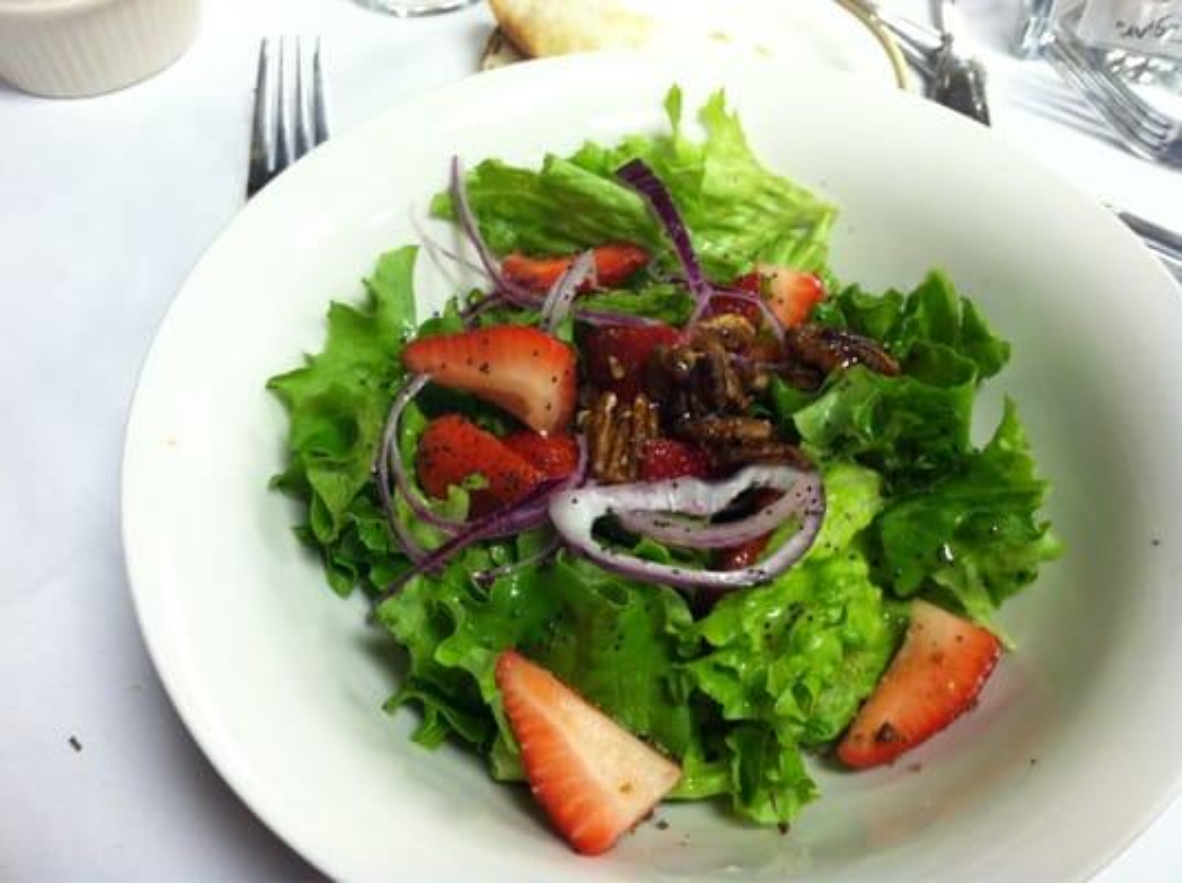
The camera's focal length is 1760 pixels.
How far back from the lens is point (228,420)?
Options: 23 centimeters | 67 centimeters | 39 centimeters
39 centimeters

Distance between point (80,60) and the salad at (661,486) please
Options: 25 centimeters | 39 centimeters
25 centimeters

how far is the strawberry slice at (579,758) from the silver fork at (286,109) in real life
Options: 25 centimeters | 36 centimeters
25 centimeters

